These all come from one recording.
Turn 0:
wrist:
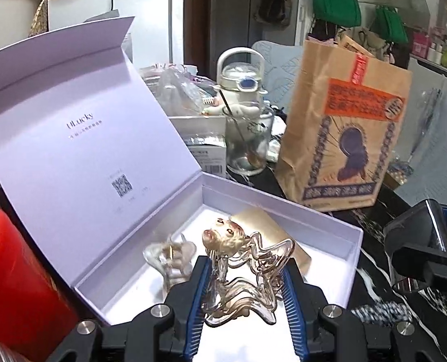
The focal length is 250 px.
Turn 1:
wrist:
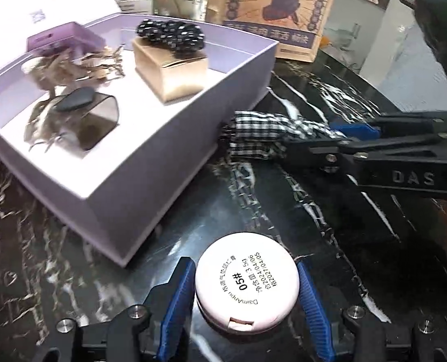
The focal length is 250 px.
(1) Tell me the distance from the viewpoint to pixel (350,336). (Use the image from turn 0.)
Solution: 0.058 metres
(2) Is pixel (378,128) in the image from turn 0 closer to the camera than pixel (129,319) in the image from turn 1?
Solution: nope
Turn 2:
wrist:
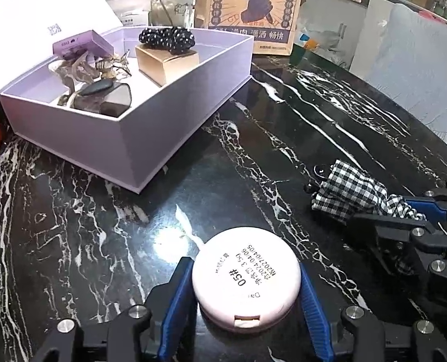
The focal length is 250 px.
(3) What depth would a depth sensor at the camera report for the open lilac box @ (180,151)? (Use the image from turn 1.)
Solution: 0.137 metres
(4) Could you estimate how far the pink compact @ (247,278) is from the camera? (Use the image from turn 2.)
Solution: 0.099 metres
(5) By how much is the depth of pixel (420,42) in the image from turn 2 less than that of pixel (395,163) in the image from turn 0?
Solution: 0.876 metres
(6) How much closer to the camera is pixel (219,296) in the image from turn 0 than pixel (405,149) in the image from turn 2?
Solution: 0.130 metres
